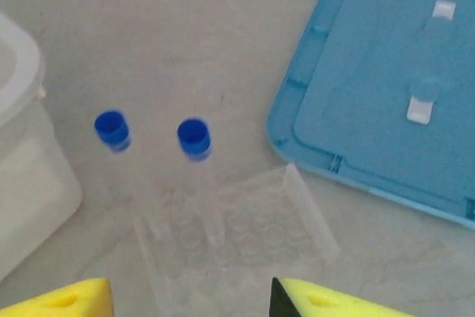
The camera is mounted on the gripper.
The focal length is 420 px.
If the blue lid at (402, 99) is tapped gently on its right side as the camera sees it, so it shifts a bit, are the blue cap at (111, 128) and the blue lid further apart or closer together afterwards?
a. further apart
b. closer together
b. closer together
If a tool must reach the blue lid from the side facing the blue cap at (111, 128), is that left or right, from the camera's view?
a. right
b. left
b. left
A list sorted from nearest to farthest from the camera puts the blue cap at (111, 128) before the blue lid. Is that order correct or wrong?
a. correct
b. wrong
a. correct
